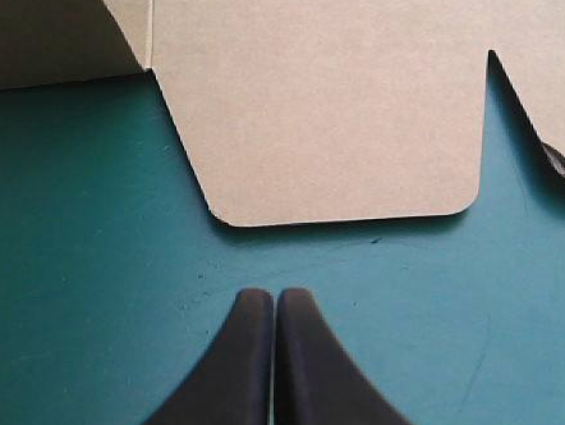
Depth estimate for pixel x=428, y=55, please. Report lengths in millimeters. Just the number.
341
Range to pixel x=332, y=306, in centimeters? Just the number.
27.0
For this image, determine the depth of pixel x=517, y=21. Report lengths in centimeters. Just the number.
35.7
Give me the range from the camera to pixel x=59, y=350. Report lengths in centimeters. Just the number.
25.7
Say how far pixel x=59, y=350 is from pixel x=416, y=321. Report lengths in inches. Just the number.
5.7
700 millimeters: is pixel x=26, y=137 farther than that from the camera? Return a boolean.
False
